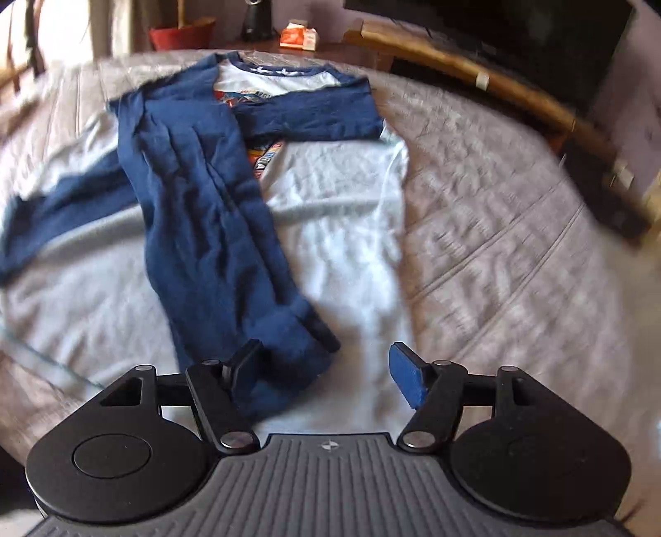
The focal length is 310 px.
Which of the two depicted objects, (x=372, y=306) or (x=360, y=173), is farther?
(x=360, y=173)

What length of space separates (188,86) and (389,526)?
17.20 inches

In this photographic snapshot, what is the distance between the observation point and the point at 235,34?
0.950 m

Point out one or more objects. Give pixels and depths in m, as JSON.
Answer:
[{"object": "pale blue shirt", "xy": [339, 231], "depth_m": 0.217}]

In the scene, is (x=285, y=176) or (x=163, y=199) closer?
(x=163, y=199)

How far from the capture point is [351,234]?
217 millimetres

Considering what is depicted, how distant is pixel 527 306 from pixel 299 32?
108.9 centimetres

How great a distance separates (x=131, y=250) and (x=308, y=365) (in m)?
0.144

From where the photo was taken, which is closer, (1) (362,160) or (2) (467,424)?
(2) (467,424)

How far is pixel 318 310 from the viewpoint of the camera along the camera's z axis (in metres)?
0.180

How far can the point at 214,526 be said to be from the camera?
0.033m

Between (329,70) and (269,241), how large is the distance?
360mm

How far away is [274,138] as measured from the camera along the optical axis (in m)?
0.272

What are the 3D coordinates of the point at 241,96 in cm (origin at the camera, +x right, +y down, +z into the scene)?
(-10.6, -21.8, 31.6)

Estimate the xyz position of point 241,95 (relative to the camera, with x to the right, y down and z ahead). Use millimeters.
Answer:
(-109, -225, 324)

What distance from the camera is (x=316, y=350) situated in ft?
0.497

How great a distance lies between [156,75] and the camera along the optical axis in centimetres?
36.4

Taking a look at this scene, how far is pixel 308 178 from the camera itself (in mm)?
245
